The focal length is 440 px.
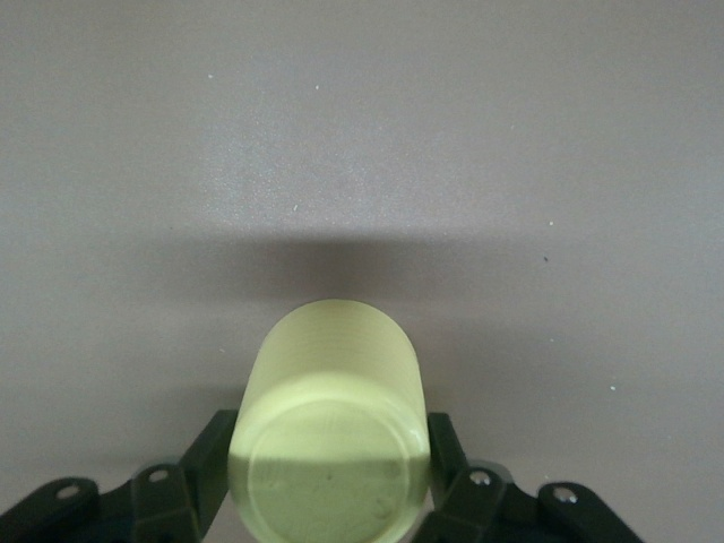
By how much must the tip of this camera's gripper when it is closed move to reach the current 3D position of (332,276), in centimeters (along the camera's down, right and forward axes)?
(-5.8, -0.4, 3.2)

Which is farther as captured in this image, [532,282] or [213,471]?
[532,282]

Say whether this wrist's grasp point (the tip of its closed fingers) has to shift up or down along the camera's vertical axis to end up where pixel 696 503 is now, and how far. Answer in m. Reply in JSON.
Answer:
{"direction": "down", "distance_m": 0.052}

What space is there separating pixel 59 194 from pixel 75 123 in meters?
0.031

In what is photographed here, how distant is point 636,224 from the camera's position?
0.653 feet

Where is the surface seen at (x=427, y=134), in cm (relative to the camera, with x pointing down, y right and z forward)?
(-6.1, 2.7, 19.3)

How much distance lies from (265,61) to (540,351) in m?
0.179

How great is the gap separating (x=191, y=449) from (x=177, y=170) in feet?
0.392

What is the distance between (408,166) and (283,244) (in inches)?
2.58

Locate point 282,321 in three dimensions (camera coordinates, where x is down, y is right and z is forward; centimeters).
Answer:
(2.1, -3.6, 19.1)

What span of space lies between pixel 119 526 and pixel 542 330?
174 mm

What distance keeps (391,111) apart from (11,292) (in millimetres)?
186

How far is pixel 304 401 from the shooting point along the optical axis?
12.0cm

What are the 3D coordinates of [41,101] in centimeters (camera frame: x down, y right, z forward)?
(-7.4, -13.9, 18.6)

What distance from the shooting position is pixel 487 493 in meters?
0.105

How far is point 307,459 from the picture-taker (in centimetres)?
12.1

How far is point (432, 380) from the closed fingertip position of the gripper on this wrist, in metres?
0.057

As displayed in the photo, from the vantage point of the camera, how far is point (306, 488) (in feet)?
0.399

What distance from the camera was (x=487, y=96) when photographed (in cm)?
19.3

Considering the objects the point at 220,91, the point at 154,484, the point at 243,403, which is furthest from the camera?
the point at 220,91

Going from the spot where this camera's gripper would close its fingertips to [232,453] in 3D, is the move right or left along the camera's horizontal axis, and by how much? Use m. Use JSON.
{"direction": "left", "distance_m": 0.027}

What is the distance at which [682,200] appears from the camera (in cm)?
19.9

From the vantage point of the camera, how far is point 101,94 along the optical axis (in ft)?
0.613

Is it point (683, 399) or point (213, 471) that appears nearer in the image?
point (213, 471)

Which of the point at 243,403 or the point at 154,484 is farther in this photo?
the point at 243,403

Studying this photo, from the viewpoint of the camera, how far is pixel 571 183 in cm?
19.7

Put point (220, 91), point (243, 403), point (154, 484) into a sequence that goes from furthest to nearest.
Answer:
point (220, 91) → point (243, 403) → point (154, 484)
